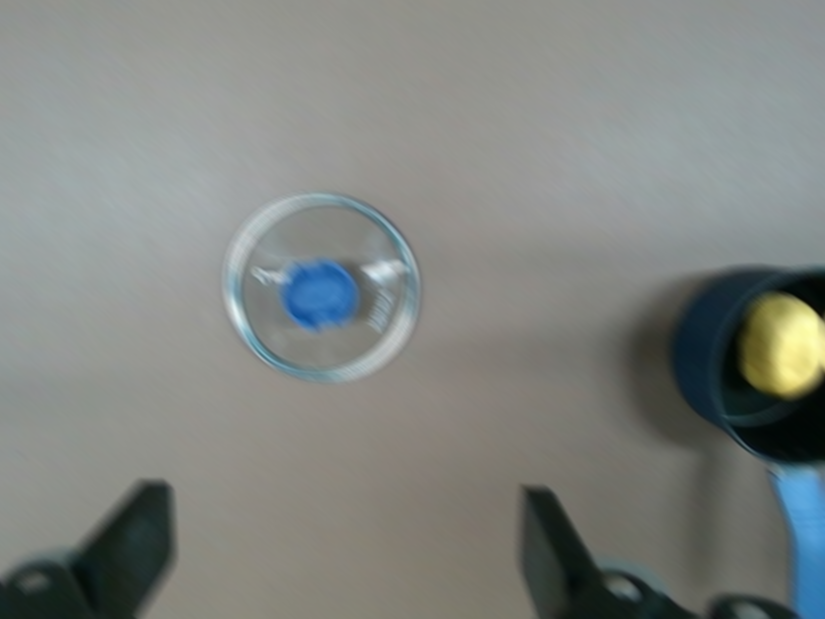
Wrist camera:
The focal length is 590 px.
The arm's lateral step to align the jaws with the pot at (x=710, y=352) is 0.287m to the right.
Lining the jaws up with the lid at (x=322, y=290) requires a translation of 0.041m to the left and 0.040m up.
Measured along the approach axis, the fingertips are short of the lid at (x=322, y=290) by 0.328m.
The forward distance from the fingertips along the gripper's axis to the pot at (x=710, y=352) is 0.338m.
